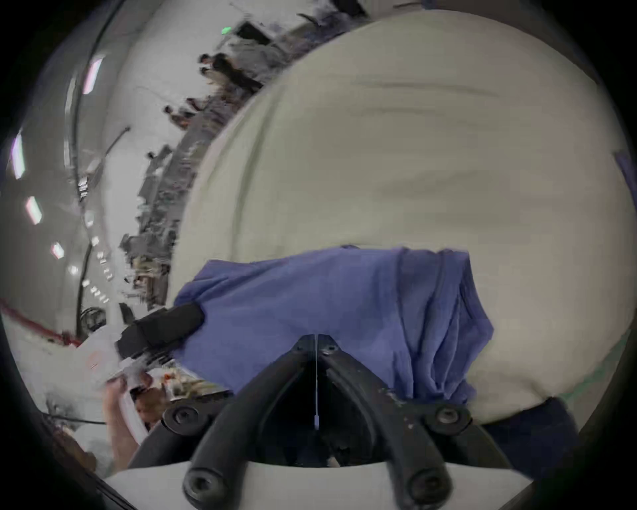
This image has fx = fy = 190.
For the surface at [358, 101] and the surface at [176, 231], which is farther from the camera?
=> surface at [176, 231]
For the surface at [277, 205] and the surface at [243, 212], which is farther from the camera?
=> surface at [243, 212]
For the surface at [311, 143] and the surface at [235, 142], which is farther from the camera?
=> surface at [235, 142]
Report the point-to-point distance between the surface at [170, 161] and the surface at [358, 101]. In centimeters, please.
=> 262.7
